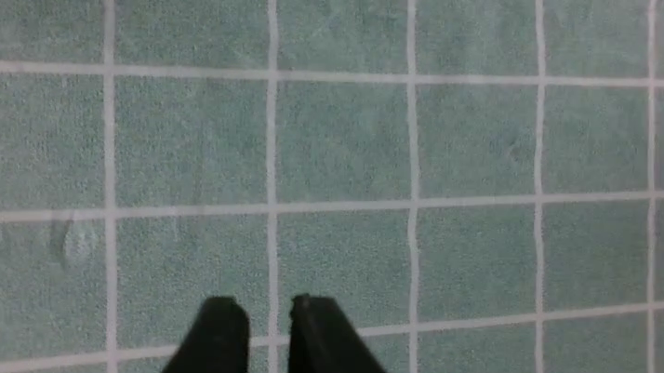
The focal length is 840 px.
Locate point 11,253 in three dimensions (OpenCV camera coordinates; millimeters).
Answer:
(-83, 17, 213)

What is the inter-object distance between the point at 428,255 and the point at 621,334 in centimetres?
8.3

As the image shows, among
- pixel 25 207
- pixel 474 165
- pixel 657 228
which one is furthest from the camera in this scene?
pixel 657 228

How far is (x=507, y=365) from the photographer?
0.283 metres

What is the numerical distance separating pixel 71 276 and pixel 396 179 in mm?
102

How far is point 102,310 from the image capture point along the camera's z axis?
22.4cm

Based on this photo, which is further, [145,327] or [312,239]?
[312,239]

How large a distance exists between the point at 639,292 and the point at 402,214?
0.324ft

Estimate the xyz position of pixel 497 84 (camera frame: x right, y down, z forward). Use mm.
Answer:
(53, -33, 276)

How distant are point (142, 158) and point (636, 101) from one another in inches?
6.90

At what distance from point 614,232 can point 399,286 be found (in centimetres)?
8.5

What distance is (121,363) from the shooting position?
227 mm

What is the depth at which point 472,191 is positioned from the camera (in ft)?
0.899

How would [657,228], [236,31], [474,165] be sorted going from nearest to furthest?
1. [236,31]
2. [474,165]
3. [657,228]

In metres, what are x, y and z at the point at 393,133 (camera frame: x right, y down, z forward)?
(0.019, -0.016, 0.261)

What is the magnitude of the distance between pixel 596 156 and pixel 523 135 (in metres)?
0.031

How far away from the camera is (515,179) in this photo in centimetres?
28.1

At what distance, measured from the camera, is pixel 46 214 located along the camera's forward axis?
0.708ft

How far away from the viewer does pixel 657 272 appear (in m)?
0.309

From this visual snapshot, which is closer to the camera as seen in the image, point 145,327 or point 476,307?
point 145,327

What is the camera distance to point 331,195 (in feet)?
0.827

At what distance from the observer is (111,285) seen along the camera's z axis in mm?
224
